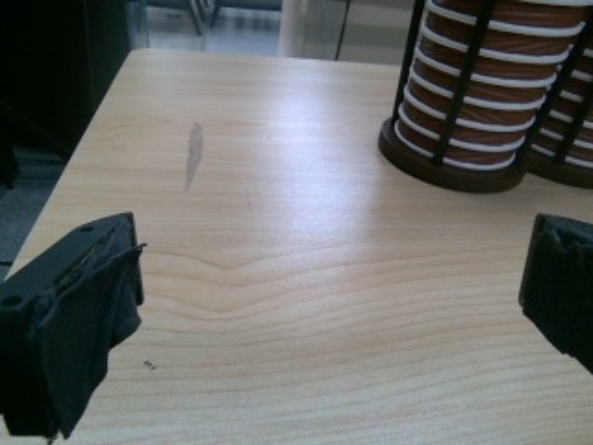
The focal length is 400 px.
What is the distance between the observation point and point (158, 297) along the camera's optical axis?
0.552 feet

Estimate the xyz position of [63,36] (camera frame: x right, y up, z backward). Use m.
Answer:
(-0.658, 0.527, -1.117)

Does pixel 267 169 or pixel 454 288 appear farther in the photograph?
pixel 267 169

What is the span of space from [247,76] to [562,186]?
293 mm

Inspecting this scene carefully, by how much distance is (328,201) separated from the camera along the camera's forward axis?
243mm

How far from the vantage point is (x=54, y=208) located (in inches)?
8.14

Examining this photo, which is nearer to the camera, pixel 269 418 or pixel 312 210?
pixel 269 418

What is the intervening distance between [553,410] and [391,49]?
1671 mm

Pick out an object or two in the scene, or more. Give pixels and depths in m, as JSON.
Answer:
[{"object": "grey scuff", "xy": [195, 154], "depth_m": 0.269}]

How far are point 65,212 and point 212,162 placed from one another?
0.304 ft

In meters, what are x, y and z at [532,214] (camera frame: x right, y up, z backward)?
(0.151, 0.005, -0.258)

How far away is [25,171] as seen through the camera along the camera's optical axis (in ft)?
4.392

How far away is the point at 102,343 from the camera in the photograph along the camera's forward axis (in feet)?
0.242

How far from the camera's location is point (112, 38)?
4.022 feet

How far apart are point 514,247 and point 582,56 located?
143 mm

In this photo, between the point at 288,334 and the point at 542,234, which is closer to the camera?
the point at 542,234

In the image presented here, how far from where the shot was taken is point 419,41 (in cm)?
26.5

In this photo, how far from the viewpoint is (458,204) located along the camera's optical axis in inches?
10.08
